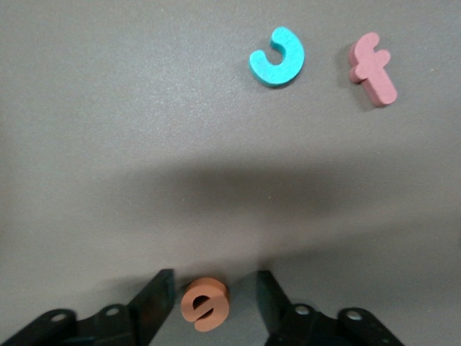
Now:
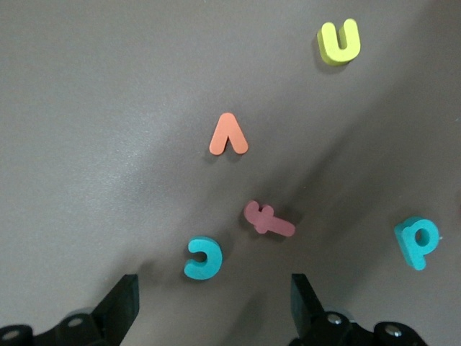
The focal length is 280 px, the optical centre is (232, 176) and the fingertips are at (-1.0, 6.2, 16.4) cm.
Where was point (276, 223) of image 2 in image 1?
[380, 77]
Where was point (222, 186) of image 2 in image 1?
out of view
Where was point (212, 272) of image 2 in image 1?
[280, 77]
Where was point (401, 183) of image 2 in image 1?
out of view
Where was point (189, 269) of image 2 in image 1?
[258, 59]
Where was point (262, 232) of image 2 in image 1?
[360, 76]
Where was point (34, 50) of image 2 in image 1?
out of view
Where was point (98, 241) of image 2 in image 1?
out of view
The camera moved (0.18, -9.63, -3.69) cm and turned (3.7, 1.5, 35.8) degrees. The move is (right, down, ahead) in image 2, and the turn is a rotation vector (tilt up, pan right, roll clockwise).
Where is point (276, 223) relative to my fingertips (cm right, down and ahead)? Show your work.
Same point in image 1: (380, 77)
Lens distortion: small
With the camera's turn undone = (380, 77) rotated by (-3.7, -1.5, -35.8) degrees = (290, 34)
Parallax in y = 34 − 223 = -189 px
Pixels from centre = 34 − 176 = -142 px
Depth = (focal length × move down − pixels from centre × move ahead) ÷ parallax = (280 × (-9.63) − (-142) × (-3.69)) ÷ (-189) = (-2696.4 − 523.98) ÷ (-189) = -3220.38 ÷ (-189) = 17.0 cm
Right of the camera = (x − centre x) × depth ÷ focal length = (276 − 232) × 17.0 ÷ 280 = 2.7 cm
Down from the camera = (y − centre y) × depth ÷ focal length = (223 − 176) × 17.0 ÷ 280 = 2.9 cm
From the fingertips = (right, down, depth) − fingertips = (2.7, 2.9, 17.0) − (-1.0, 6.2, 16.4) = (3.7, -3.3, 0.6) cm
Between the fingers? no
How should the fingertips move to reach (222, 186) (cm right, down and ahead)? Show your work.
Same point in image 1: out of view, so can't triangulate
Depth ≈ 17.2 cm
Right of the camera = (x − centre x) × depth ÷ focal length = (222 − 232) × 17.2 ÷ 280 = -0.6 cm
Down from the camera = (y − centre y) × depth ÷ focal length = (186 − 176) × 17.2 ÷ 280 = 0.6 cm
From the fingertips = (right, down, depth) − fingertips = (-0.6, 0.6, 17.2) − (-1.0, 6.2, 16.4) = (0.4, -5.6, 0.8) cm
Between the fingers? no
